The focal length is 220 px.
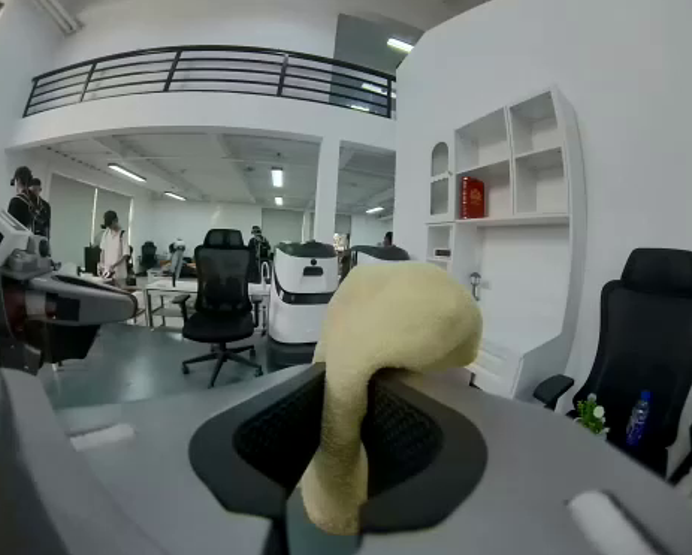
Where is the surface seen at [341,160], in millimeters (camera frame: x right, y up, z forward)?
(-72, 1769, 3156)

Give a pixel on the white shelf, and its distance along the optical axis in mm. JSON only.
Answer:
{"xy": [516, 178], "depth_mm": 915}

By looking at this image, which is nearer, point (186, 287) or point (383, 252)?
point (383, 252)

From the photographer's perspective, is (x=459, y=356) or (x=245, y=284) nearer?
(x=459, y=356)

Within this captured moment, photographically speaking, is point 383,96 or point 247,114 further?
point 383,96

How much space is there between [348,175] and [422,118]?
7.716 feet

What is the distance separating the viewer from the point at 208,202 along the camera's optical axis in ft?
15.130

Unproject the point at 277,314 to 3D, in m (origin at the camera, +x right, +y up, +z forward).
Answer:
(-0.555, -0.308, 1.793)

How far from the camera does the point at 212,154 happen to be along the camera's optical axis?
3.121 metres

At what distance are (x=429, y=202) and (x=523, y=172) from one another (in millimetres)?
684

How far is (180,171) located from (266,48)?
3.147 metres

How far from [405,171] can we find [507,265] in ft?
5.290

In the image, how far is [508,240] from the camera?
1.221m

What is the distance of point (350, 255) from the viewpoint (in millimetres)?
2249

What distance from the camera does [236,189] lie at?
4335 millimetres

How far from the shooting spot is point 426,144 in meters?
1.914

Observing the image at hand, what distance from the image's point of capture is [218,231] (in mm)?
1770

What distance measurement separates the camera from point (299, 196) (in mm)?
4447
